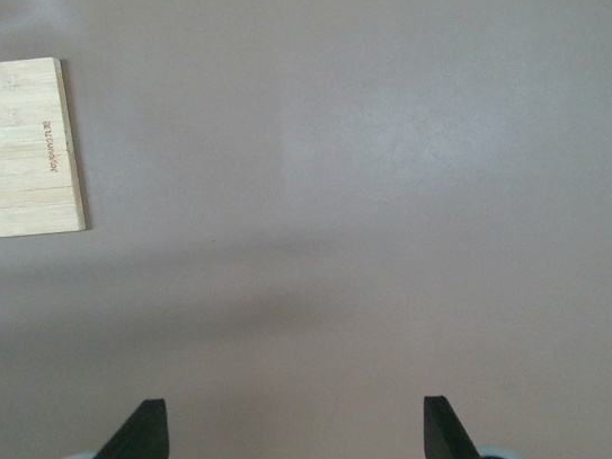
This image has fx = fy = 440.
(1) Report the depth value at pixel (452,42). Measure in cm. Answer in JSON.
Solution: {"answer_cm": 57.2}
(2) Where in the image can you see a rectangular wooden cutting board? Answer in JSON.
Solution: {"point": [14, 152]}
